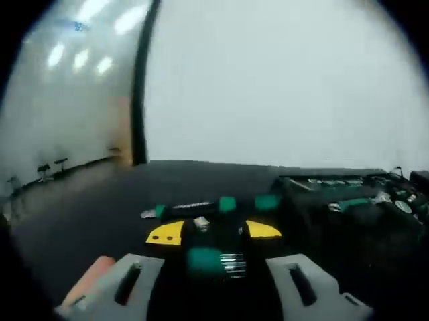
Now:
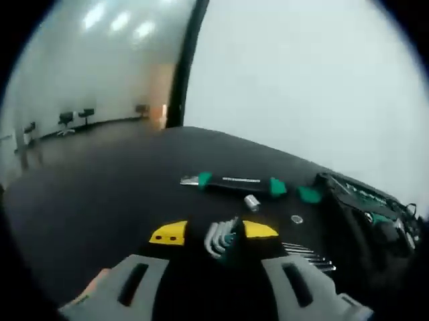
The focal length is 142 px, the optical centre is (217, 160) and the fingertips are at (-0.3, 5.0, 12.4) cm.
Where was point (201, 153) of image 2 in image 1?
[161, 186]
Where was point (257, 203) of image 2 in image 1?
[206, 223]
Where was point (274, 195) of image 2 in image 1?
[221, 213]
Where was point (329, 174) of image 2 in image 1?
[286, 176]
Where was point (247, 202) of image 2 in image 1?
[196, 223]
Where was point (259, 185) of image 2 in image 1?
[209, 206]
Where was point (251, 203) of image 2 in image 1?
[199, 224]
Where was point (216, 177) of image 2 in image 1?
[169, 207]
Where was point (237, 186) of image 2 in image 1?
[188, 212]
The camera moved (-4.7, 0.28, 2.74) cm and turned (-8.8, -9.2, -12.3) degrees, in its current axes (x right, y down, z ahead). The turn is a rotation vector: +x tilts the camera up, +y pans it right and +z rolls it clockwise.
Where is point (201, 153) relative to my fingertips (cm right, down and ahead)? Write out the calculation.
In image 1: (161, 186)
Lens distortion: too large to triangulate
Estimated depth ~ 29.3 cm
Right of the camera = (x - centre x) * depth / focal length = (201 - 217) * 29.3 / 142 = -3.3 cm
Down from the camera = (y - centre y) * depth / focal length = (153 - 160) * 29.3 / 142 = -1.4 cm
From the fingertips = (right, down, depth) - fingertips = (-3.3, -1.4, 29.3) - (-0.3, 5.0, 12.4) = (-3.0, -6.4, 16.9) cm
If I closed now, would that point be between the fingertips? no
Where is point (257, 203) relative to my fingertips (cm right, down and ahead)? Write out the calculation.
In image 1: (206, 223)
Lens distortion: too large to triangulate
Estimated depth ~ 15.4 cm
Right of the camera ~ 4.6 cm
Down from the camera ~ 5.0 cm
From the fingertips = (right, down, depth) - fingertips = (4.6, 5.0, 15.4) - (-0.3, 5.0, 12.4) = (4.9, 0.0, 3.0) cm
If I closed now, would that point be between the fingertips? no
